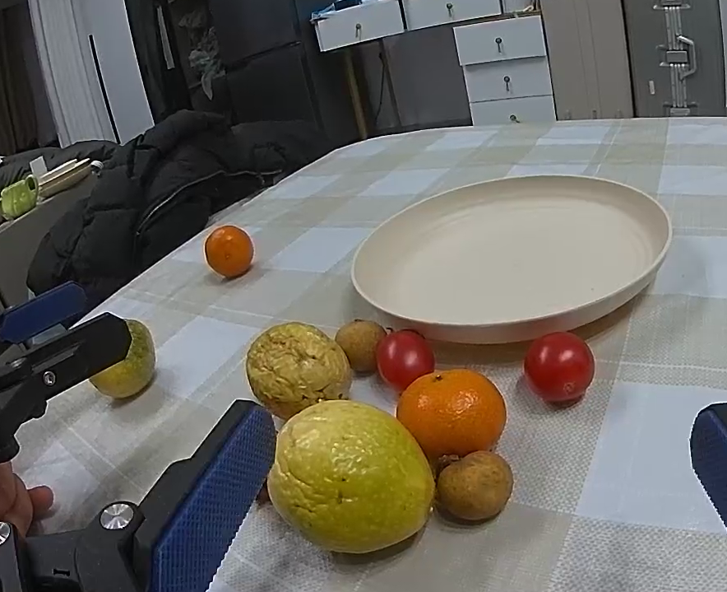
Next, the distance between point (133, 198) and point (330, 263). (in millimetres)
636 millimetres
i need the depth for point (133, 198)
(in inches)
34 inches
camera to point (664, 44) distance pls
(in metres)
1.57 metres
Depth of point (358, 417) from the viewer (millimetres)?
162 millimetres
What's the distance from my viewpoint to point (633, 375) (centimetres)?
20 centimetres
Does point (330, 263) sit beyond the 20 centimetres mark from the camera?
yes
